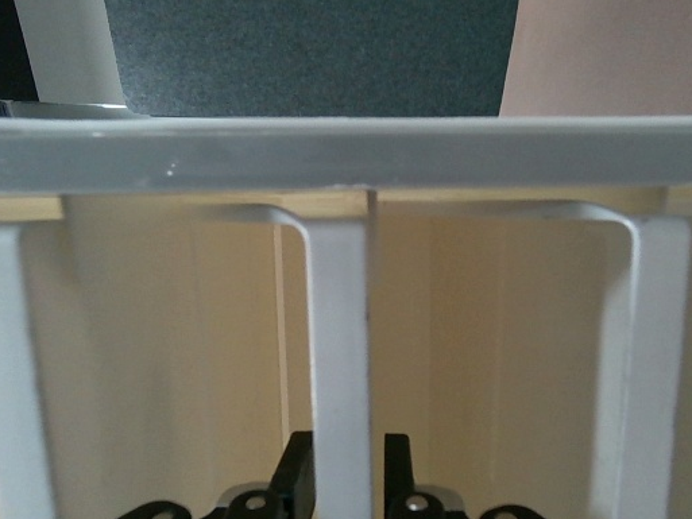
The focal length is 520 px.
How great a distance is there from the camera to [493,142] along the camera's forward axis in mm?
92

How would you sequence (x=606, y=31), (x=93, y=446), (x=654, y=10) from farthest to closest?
1. (x=606, y=31)
2. (x=654, y=10)
3. (x=93, y=446)

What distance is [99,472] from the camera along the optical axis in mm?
123

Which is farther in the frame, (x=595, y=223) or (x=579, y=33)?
(x=579, y=33)

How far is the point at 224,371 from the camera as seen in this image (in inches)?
8.63

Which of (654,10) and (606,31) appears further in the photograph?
(606,31)

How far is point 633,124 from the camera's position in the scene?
92 mm

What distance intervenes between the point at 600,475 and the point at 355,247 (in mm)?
84

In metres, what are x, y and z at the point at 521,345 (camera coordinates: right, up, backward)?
(0.065, -0.032, -0.189)

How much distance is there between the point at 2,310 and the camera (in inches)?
4.13

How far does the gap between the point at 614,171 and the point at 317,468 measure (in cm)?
8.3

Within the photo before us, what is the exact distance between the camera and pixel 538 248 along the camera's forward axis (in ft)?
0.556

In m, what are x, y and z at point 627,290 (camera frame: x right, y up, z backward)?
(0.059, -0.006, -0.106)

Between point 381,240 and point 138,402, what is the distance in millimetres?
177

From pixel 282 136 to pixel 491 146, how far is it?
0.037m

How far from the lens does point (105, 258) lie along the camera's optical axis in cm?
12.9

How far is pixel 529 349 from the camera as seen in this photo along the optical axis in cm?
18.1

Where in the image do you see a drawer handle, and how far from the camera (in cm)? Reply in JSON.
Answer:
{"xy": [337, 361], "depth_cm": 10.5}
